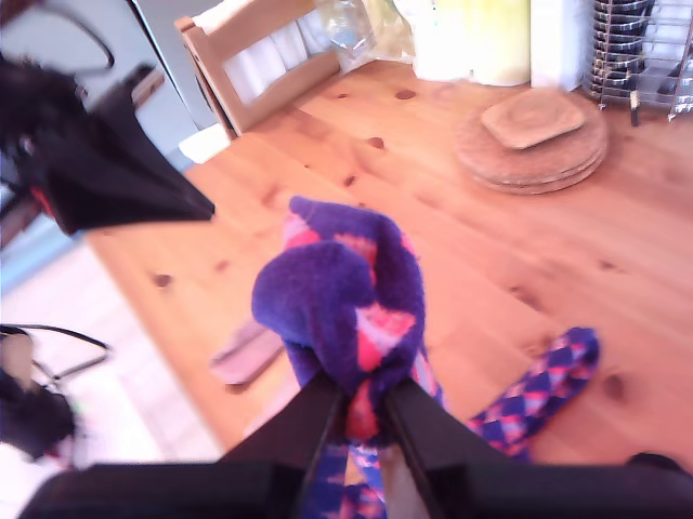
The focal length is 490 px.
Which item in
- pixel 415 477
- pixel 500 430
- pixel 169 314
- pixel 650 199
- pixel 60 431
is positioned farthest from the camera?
pixel 169 314

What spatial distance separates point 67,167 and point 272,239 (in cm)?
41.1

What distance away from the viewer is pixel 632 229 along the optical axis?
0.530m

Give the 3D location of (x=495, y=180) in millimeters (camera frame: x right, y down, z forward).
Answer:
(175, -102, 608)

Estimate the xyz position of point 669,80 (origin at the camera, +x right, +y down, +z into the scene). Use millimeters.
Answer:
(400, -230, 620)

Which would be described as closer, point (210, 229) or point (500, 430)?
point (500, 430)

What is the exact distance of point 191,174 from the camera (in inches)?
32.47

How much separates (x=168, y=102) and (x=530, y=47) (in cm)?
175.4

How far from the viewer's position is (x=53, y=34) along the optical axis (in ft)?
5.575

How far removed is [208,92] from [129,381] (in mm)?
542

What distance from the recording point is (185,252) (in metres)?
0.690

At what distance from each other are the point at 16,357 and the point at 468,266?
0.452 m

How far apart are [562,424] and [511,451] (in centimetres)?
5.9

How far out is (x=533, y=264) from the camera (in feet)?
1.744

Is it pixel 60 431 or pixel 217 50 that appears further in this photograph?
pixel 217 50

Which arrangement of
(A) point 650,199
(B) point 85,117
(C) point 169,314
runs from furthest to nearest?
(C) point 169,314
(A) point 650,199
(B) point 85,117

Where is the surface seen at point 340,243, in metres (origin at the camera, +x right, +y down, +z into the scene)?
(-0.003, -0.004, 0.115)

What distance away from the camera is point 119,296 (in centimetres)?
66.3

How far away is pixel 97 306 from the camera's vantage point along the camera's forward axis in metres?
0.660

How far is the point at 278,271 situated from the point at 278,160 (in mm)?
699

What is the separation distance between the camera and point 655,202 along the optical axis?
54.6 centimetres

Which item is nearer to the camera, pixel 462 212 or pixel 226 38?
pixel 462 212

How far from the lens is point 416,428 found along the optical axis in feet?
0.291
